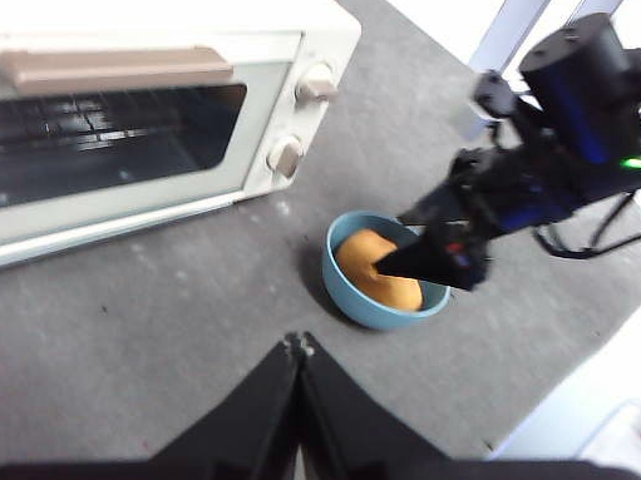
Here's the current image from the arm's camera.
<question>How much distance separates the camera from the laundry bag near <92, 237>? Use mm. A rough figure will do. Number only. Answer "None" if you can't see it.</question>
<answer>None</answer>
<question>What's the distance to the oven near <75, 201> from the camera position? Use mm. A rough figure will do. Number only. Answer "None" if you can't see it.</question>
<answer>410</answer>
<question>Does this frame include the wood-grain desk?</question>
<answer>no</answer>
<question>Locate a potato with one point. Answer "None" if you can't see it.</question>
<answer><366, 262></answer>
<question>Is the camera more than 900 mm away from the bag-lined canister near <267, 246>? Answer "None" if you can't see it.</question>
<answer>None</answer>
